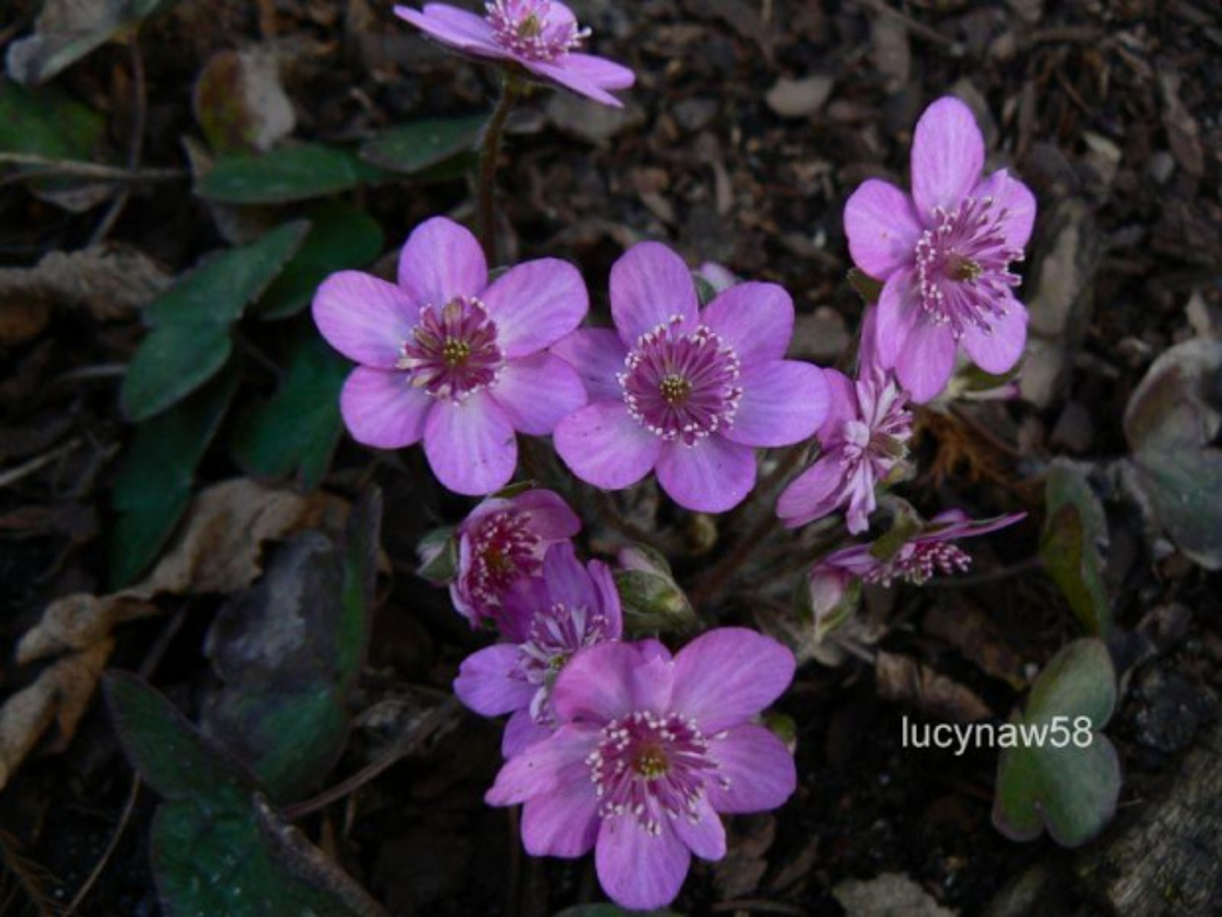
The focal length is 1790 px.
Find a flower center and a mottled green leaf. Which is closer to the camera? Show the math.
Flower center: pixel (966, 265), depth ~ 15.2 cm
Mottled green leaf: pixel (162, 476), depth ~ 18.8 cm
Depths: 15.2 < 18.8
Closer to the camera: flower center
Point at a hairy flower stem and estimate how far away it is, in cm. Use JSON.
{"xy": [491, 166], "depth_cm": 16.7}
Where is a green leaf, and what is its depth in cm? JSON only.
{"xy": [294, 655], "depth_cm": 17.6}
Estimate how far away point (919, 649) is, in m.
0.186
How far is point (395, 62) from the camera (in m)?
0.218
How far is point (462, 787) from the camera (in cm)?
18.0
